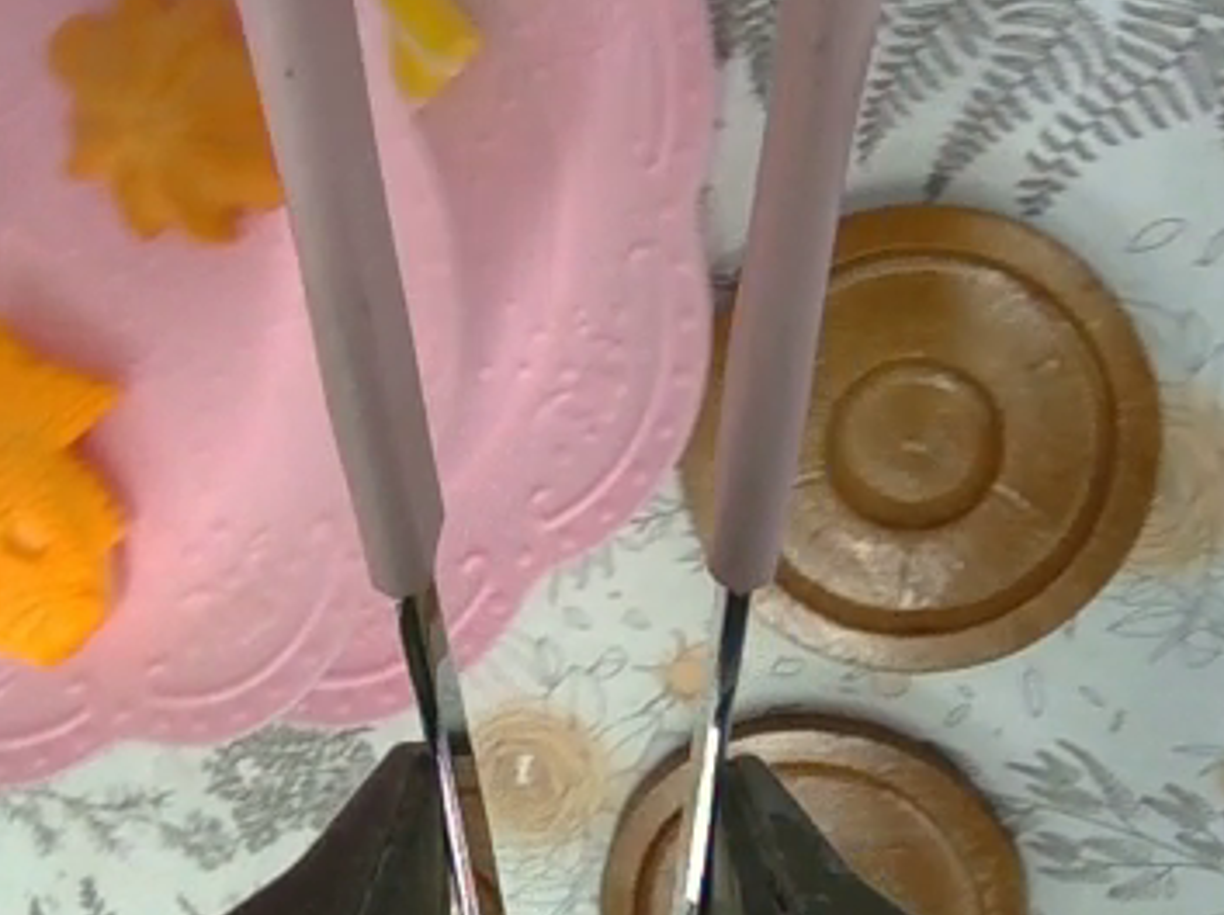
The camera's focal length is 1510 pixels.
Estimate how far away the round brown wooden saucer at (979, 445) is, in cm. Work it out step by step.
Real span ≈ 10.4 cm
Opposite edges: (931, 669), (1024, 228)
Apparent span = √((1024 - 931)² + (669 - 228)²) = 451 px
Distance from the camera = focal length × real span / apparent span = 1510 × 10.4 / 451 = 34.8 cm
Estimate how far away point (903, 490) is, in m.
0.353
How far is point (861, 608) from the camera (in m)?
0.361
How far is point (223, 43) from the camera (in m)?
0.237
